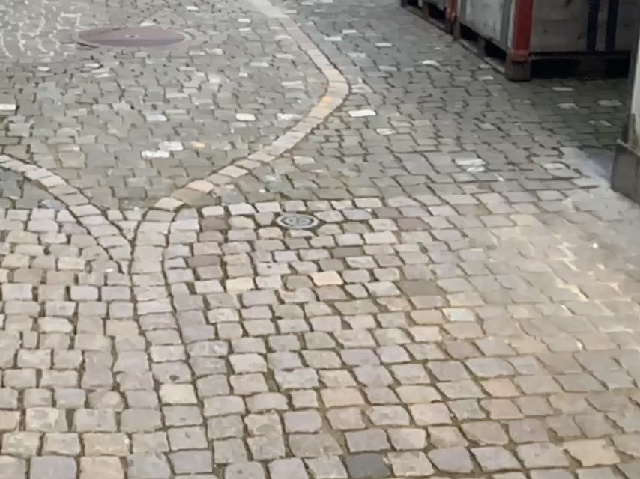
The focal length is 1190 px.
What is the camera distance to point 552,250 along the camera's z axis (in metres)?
3.87

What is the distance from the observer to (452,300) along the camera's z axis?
3493 millimetres

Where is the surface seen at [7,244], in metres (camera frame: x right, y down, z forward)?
(-0.99, 0.02, 3.72)

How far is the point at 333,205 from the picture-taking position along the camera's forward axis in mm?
4172

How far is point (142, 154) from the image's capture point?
15.1ft

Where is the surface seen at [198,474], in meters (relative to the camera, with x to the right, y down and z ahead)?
(-0.26, 0.51, 2.61)

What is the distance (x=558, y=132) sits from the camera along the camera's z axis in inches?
197

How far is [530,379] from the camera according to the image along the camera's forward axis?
3.08 metres

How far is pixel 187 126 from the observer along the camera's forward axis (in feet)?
16.2

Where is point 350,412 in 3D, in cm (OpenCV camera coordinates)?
(7, 41, 289)

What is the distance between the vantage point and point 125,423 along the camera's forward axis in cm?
278

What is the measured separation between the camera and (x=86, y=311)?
331cm
